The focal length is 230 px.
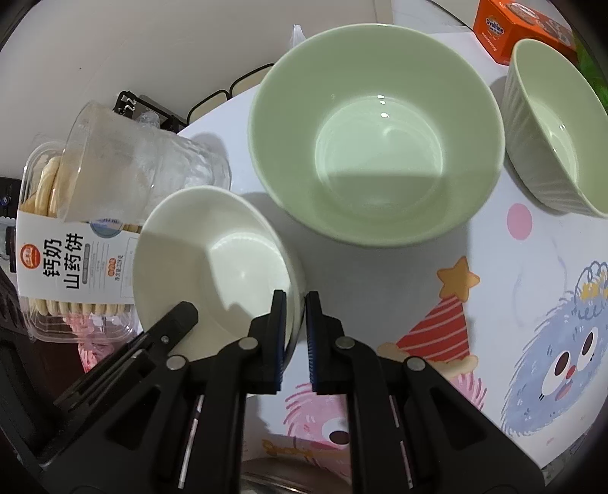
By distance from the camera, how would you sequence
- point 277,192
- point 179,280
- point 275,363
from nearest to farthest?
point 275,363
point 277,192
point 179,280

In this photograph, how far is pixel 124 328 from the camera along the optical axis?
0.734 feet

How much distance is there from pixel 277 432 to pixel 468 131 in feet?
0.832

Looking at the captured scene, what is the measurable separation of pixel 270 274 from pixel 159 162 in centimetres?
9.9

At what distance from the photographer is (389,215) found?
131 mm

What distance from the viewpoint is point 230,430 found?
40mm

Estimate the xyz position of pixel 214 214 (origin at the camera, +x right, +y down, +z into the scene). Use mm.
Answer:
(-48, -15, 135)

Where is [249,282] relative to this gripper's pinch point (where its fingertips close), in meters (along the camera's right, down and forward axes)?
(-0.031, -0.007, 0.023)

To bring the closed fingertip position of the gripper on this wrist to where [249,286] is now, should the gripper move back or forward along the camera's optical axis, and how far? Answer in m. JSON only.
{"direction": "forward", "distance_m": 0.023}

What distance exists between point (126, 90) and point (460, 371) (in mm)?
997

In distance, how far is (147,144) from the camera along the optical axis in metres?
0.106

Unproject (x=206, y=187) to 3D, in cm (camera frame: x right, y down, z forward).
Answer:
(-4.2, -2.5, 10.6)

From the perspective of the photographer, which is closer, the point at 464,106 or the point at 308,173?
the point at 464,106

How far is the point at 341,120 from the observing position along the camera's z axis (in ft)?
0.466

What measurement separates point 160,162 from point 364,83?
13.2cm

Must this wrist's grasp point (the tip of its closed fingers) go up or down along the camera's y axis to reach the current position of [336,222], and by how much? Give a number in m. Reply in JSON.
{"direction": "up", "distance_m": 0.044}

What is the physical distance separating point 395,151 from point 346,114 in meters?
0.042

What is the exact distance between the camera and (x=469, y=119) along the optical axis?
3.06 inches

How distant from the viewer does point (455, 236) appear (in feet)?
0.381

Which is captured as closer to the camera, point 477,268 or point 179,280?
point 477,268

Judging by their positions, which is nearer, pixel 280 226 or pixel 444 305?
pixel 444 305

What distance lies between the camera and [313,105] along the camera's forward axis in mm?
122

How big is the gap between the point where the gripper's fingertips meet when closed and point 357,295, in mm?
38

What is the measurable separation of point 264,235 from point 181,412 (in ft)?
0.370

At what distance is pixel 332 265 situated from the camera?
14.3 centimetres

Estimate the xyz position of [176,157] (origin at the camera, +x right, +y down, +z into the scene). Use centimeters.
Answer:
(-7.4, -5.1, 12.8)

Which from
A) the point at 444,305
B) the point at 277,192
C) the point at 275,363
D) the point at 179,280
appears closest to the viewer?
the point at 275,363
